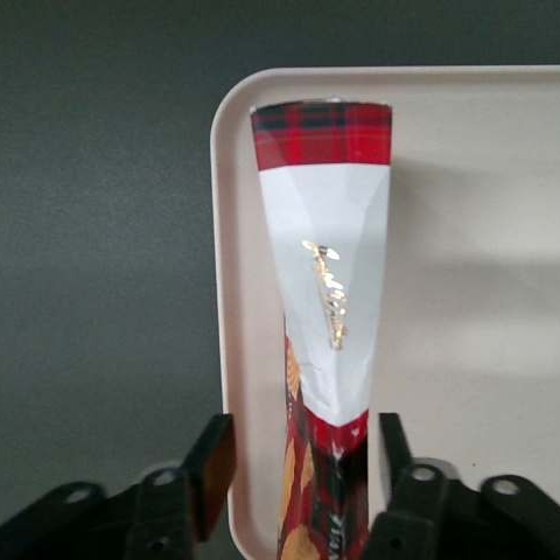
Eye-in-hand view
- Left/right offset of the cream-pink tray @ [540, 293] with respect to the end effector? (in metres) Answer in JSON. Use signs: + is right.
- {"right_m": 0.120}
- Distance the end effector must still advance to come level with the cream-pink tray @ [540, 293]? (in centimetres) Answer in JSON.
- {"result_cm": 7.9}
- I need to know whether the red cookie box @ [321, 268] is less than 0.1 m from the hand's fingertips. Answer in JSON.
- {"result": true}
